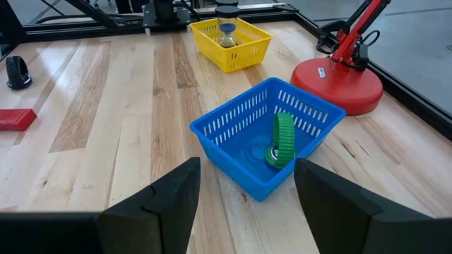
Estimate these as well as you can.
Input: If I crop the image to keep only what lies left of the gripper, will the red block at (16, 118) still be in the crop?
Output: yes
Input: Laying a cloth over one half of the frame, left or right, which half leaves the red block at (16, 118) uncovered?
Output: right
